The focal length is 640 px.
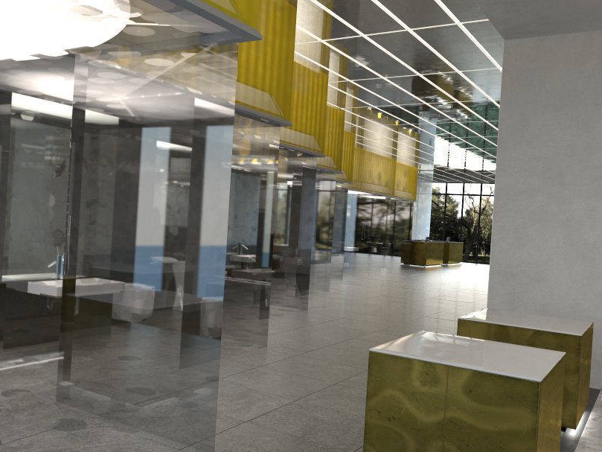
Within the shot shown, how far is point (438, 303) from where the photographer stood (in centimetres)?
2060

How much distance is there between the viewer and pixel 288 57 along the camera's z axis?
36.2ft

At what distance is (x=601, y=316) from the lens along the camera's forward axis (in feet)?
34.7

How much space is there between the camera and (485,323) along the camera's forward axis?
8.22m

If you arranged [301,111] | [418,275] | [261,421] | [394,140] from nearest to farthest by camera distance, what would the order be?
[261,421]
[301,111]
[394,140]
[418,275]

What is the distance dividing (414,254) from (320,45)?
2861 cm

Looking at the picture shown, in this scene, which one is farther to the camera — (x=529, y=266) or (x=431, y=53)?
(x=431, y=53)

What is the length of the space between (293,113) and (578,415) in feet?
28.9

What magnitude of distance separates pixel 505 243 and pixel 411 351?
594 cm

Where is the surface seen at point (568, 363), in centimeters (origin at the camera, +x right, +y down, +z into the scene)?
(289, 153, 785)

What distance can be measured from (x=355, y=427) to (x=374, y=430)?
1631 millimetres

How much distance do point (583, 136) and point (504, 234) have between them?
184 centimetres

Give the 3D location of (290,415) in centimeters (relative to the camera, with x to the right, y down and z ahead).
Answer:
(-14, 215, 734)

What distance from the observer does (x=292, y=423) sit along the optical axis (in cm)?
708

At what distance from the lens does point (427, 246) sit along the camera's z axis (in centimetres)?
4072

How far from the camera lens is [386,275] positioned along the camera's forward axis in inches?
1222

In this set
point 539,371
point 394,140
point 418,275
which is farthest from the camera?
point 418,275

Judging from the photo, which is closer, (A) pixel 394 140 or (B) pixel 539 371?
(B) pixel 539 371

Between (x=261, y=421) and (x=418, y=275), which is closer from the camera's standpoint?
(x=261, y=421)

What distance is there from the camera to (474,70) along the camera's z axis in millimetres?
15596

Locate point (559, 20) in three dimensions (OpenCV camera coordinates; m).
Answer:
(3.67, -2.99, 10.19)

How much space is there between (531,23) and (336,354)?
5.94m

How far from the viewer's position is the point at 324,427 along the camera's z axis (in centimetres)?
706
